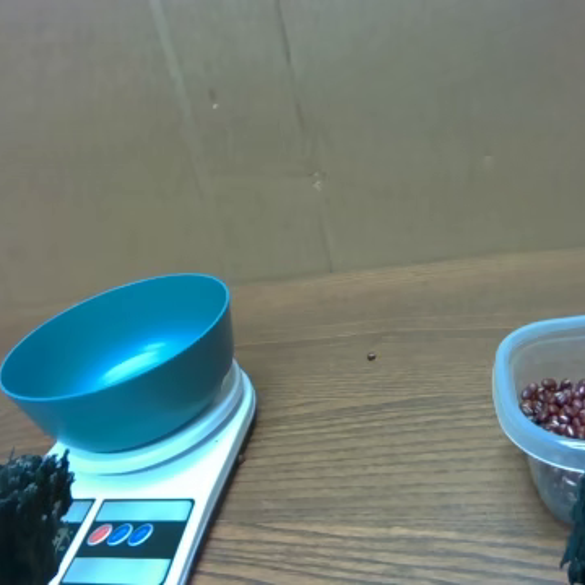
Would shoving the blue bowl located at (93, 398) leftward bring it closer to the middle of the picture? No
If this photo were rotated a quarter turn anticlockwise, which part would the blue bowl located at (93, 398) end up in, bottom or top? Bottom
